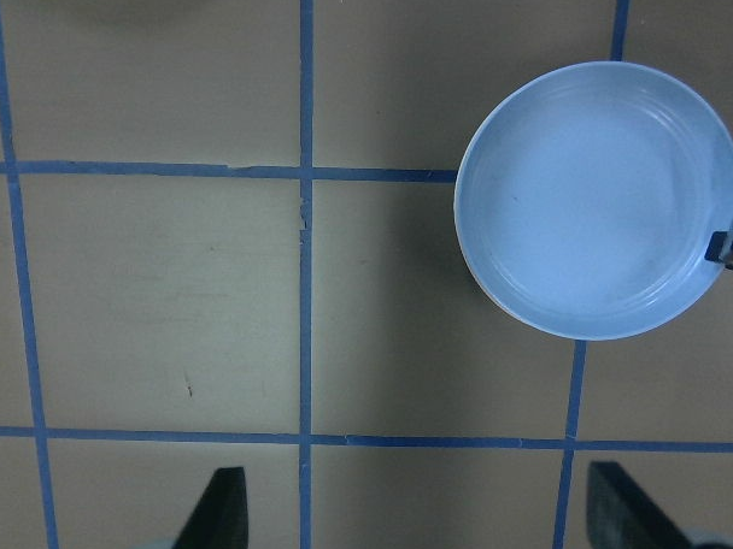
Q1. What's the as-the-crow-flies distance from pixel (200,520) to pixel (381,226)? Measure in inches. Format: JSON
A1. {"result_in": 14.2}

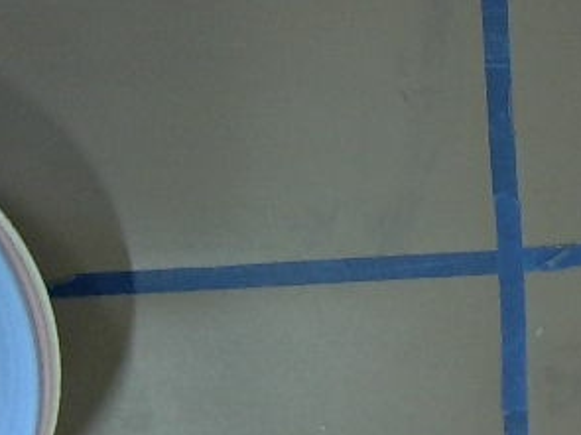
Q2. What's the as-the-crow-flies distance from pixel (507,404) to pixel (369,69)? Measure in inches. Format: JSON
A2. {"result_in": 5.7}

